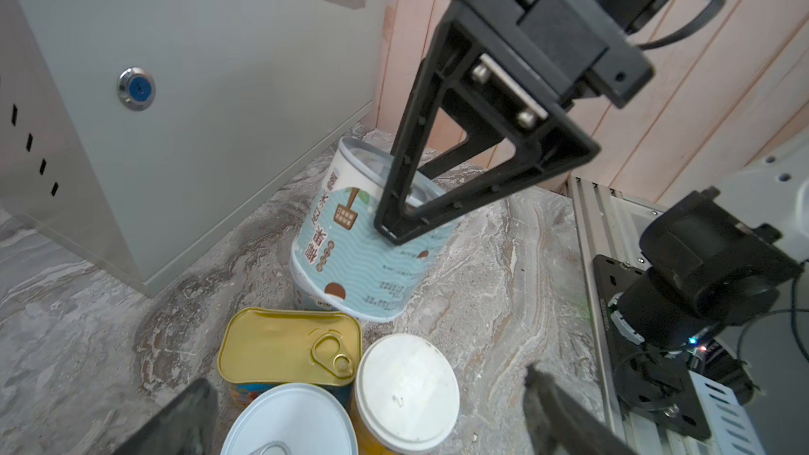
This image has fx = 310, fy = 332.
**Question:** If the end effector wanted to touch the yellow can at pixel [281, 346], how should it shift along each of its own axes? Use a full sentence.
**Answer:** Using the gripper's own axes, the move from the fingertips to the yellow can at pixel [281, 346] is 6.1 cm left, 10.0 cm down and 10.6 cm forward.

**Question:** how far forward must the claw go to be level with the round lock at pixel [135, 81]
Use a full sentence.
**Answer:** The fingertips would come level with the round lock at pixel [135, 81] after a forward move of 16.8 cm.

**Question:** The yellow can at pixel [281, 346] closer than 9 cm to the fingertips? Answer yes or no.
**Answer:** no

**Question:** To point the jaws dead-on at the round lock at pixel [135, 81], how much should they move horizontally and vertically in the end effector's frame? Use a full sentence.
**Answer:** Aligning the claw with the round lock at pixel [135, 81] in the tool frame takes 15.4 cm left and 6.6 cm up.

